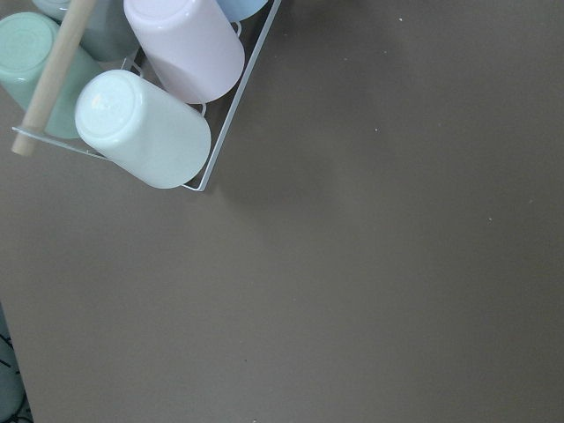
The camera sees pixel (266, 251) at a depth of 41.9 cm.
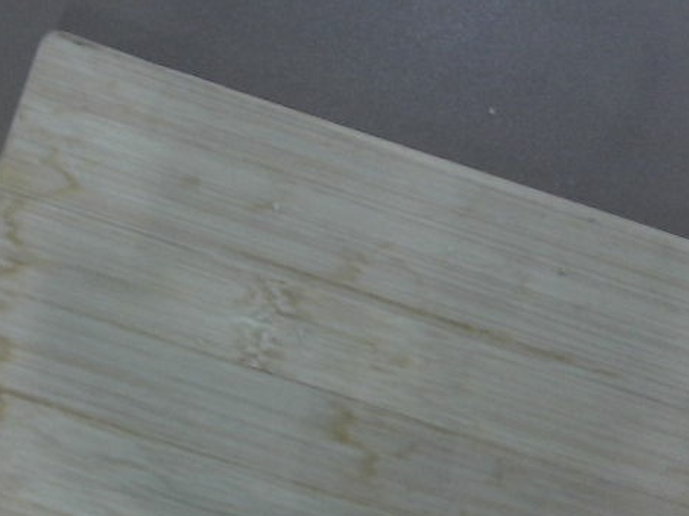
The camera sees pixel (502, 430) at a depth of 17.9 cm.
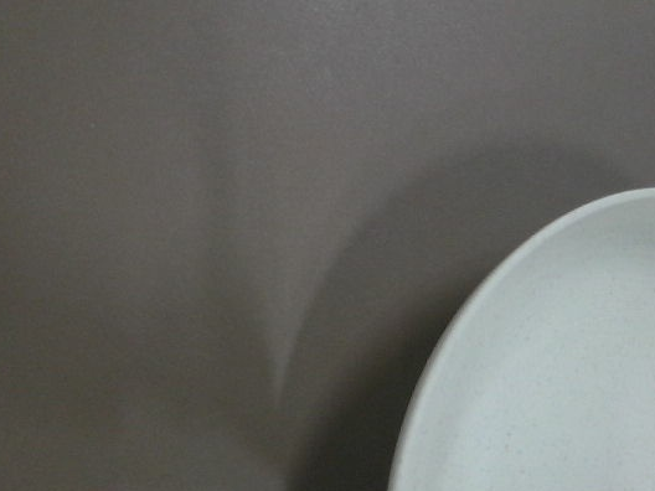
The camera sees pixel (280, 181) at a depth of 16.5 cm.
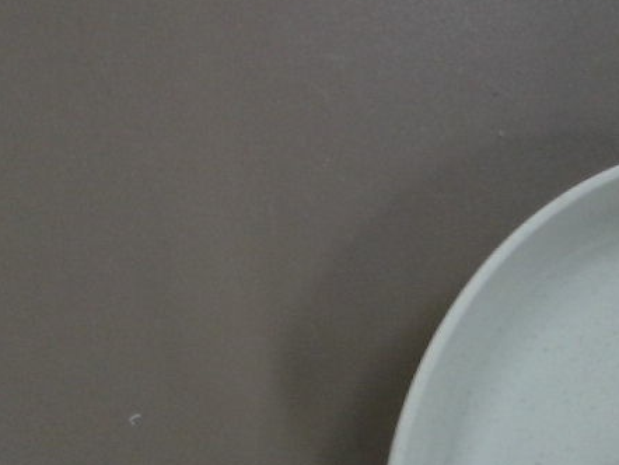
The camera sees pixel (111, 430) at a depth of 15.9 cm.
